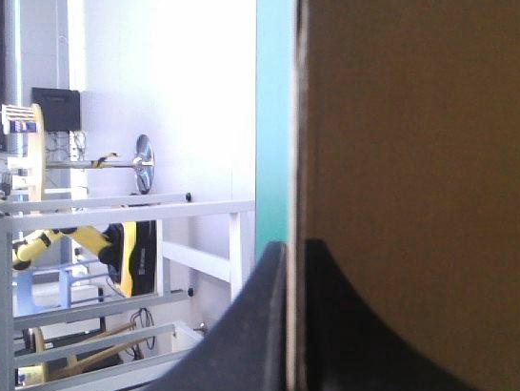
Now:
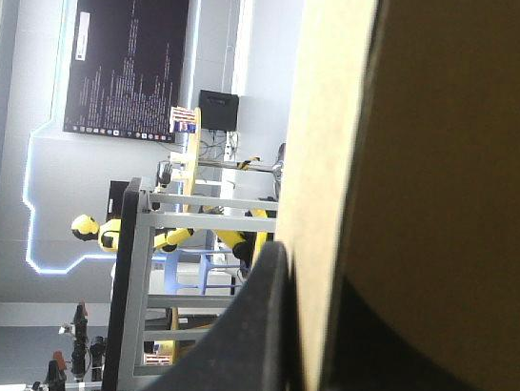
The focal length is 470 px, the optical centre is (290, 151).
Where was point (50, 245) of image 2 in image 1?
out of view
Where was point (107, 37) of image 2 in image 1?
out of view
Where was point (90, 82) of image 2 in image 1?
out of view
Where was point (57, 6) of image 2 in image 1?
out of view
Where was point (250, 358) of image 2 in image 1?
on the gripper
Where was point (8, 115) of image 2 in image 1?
out of view
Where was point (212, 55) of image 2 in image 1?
[41, 49]
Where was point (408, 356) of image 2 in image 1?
on the gripper
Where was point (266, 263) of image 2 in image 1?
on the gripper
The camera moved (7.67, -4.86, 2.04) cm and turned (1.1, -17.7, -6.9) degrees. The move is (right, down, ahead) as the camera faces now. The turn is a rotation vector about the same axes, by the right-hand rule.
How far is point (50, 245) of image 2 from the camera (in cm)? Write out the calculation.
Same point in image 1: out of view, so can't triangulate
Depth by eye: about 466.3 cm
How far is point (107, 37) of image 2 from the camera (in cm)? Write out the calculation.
Same point in image 1: out of view, so can't triangulate
Depth by eye: about 464.5 cm
